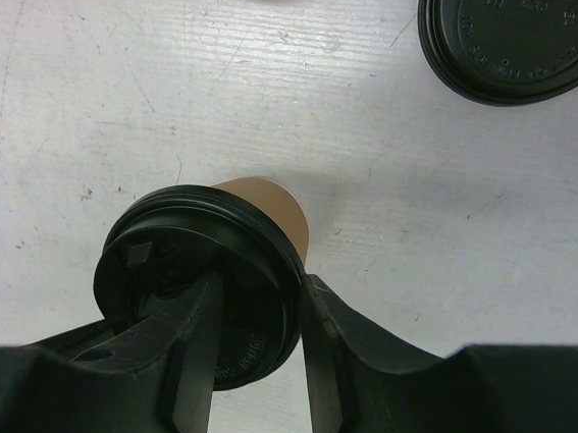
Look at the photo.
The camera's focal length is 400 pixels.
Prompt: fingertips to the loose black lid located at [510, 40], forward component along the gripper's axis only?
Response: Still 0.093 meters.

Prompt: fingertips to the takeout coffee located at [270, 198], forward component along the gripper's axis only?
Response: Still 0.068 meters.

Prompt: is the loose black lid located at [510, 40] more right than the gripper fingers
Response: Yes.

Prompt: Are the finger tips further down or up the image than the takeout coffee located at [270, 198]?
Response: In the image, the finger tips appear further down.

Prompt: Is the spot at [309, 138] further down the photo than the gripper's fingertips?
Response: No.

